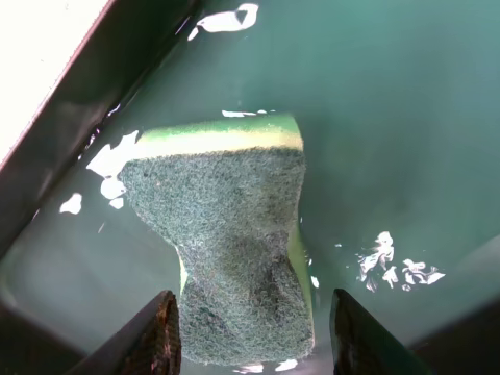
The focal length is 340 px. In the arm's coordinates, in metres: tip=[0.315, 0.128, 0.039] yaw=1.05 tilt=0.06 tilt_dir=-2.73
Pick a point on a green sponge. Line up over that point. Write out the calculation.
Green sponge: pixel (210, 178)
Going straight down, the gripper lands at: (254, 273)
Offset right in the image ≈ -0.012 m
Offset up in the image ≈ 0.033 m
Image right, in the arm's axes = (cos(yaw), sin(yaw)) = (cos(1.05), sin(1.05)) = (0.498, 0.867)
Image up, in the arm's axes = (-sin(yaw), cos(yaw)) = (-0.867, 0.498)
Move = offset right × image right + offset up × image up = -0.012 × (0.498, 0.867) + 0.033 × (-0.867, 0.498) = (-0.035, 0.006) m
New position = tip + move = (0.315, 0.128) + (-0.035, 0.006) = (0.280, 0.134) m
Length of the move = √((-0.035)² + 0.006²) = 0.036 m
Lined up to begin with (within 0.02 m)? 0.036 ≥ 0.02, so no
